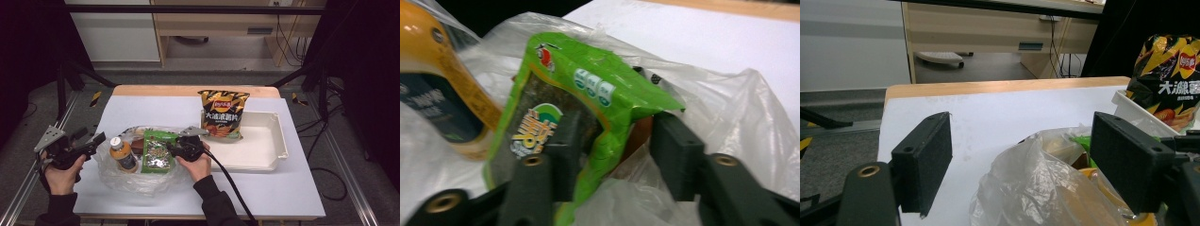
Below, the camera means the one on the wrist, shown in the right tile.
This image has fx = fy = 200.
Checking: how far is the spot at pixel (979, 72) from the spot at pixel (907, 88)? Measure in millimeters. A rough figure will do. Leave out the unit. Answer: 1488
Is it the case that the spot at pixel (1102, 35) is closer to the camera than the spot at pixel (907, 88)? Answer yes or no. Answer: No.
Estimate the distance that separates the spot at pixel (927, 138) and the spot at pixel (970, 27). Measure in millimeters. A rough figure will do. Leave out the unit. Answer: 1415
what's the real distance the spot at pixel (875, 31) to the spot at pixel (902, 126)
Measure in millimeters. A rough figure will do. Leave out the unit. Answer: 1081
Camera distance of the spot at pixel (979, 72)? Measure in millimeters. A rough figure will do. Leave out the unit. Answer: 1915
